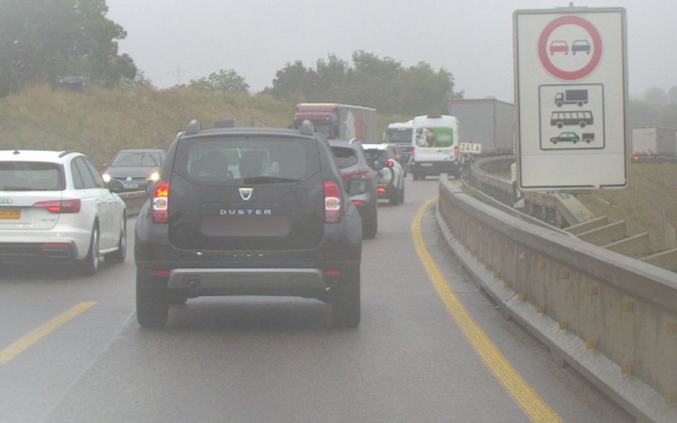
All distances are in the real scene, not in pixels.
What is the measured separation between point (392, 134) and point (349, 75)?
0.82 m

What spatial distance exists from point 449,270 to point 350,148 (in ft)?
5.71

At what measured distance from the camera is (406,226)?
25415 mm

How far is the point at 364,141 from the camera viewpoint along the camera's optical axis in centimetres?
2545

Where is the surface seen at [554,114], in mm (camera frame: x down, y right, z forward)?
(-1061, 2392, 25253)

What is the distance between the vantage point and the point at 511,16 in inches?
997

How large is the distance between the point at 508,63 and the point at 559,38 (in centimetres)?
62

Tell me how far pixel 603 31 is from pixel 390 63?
2381 millimetres

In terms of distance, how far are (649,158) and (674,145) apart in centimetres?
32

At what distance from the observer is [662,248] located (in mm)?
25169

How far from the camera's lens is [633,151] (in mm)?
25270

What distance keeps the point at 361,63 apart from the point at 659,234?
3.79 m

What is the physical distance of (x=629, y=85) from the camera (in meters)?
25.2

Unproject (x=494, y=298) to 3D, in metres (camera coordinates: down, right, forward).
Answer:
(0.96, 1.72, 25.32)

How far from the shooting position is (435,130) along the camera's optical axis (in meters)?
25.4

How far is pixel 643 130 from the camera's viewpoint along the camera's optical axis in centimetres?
2525

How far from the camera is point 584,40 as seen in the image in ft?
82.8

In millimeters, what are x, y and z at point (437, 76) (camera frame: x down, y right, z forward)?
(-1501, 1103, 25419)
